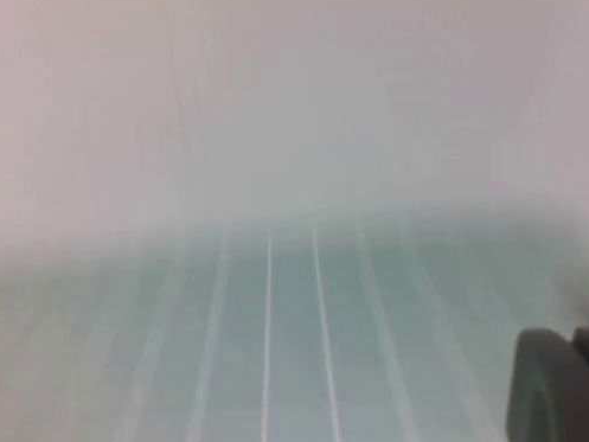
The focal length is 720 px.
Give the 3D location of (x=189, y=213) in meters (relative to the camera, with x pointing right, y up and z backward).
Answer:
(-0.106, 0.007, -0.720)

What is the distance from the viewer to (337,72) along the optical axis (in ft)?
2.09

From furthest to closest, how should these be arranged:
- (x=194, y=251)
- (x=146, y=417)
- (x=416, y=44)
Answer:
1. (x=194, y=251)
2. (x=416, y=44)
3. (x=146, y=417)

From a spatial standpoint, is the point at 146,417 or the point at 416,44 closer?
the point at 146,417

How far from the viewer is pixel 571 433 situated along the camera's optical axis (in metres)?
0.06

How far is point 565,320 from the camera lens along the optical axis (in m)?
0.58

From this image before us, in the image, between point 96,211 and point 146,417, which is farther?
point 96,211

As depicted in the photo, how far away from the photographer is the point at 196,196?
27.95 inches

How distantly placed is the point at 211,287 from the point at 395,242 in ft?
0.64

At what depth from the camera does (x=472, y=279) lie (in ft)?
2.16

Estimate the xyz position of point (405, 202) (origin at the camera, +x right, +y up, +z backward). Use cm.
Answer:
(10.8, 1.8, -69.7)

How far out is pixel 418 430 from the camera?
462 millimetres

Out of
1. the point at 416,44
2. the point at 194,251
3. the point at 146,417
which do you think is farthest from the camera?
the point at 194,251

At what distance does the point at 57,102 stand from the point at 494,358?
44.6cm

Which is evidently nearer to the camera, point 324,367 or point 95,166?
point 324,367

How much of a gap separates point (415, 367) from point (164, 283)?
0.28 meters

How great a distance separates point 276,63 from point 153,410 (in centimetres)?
31.5

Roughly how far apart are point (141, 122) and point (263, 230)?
157mm

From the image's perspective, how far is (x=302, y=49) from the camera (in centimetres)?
63.0

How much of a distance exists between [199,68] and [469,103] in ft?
0.79

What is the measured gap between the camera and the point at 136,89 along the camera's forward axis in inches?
26.09

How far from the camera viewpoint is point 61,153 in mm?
695

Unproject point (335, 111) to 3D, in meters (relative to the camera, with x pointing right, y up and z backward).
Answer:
(0.038, 0.099, -0.656)
